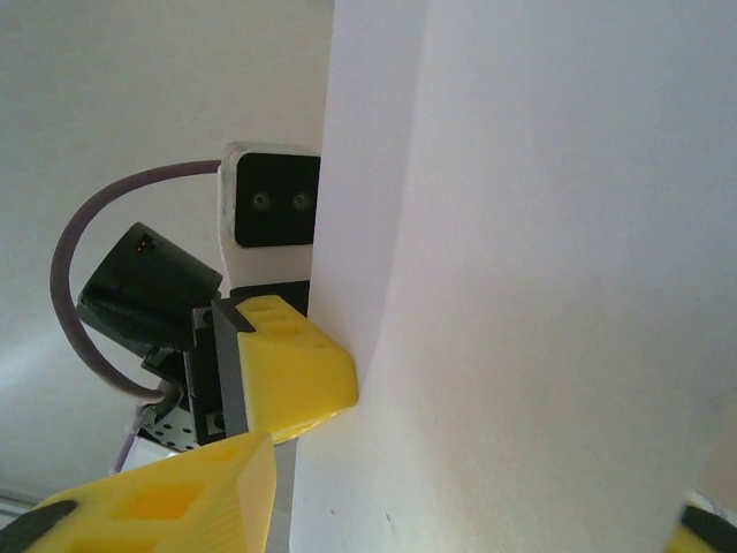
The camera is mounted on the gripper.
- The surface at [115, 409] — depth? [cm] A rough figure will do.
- 78 cm
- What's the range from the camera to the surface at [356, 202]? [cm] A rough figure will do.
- 13 cm
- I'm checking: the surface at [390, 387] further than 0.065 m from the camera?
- yes
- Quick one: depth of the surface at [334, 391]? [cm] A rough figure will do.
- 13 cm
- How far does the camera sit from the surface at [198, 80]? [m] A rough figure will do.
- 0.74 m
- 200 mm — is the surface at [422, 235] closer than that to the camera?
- yes
